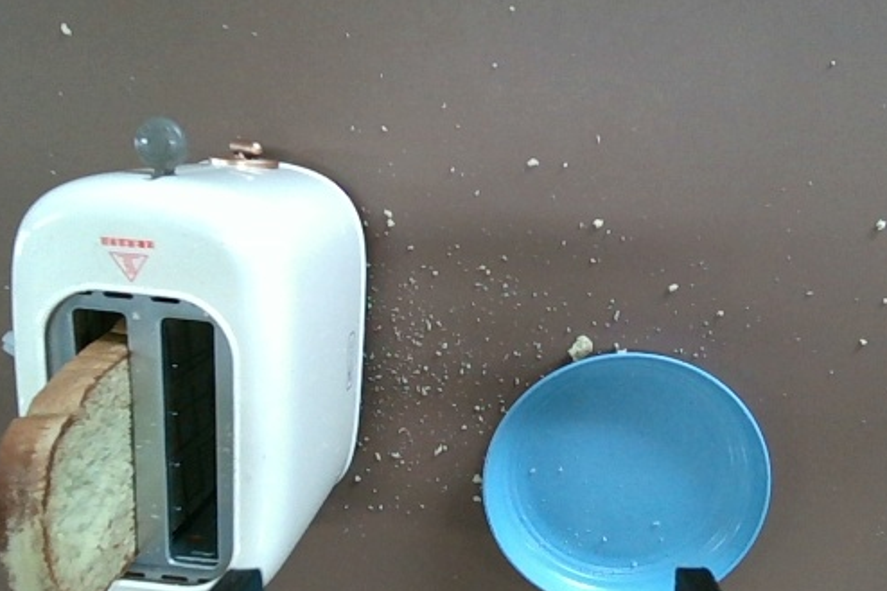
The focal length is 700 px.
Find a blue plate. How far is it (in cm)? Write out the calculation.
Position in the image: (627, 475)
Endpoints: (500, 548), (751, 414)
Size in the image = √((751 − 500)² + (548 − 414)²) = 285 px
Actual size ≈ 19.5 cm
Distance from the camera = focal length × actual size / size in the image = 700 × 19.5 / 285 = 47.9 cm
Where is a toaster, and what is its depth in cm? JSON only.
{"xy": [228, 263], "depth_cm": 30.4}
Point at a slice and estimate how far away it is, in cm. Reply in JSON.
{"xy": [65, 460], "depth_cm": 27.6}
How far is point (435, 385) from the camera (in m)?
0.486
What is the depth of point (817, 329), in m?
0.468
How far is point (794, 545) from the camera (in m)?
0.510
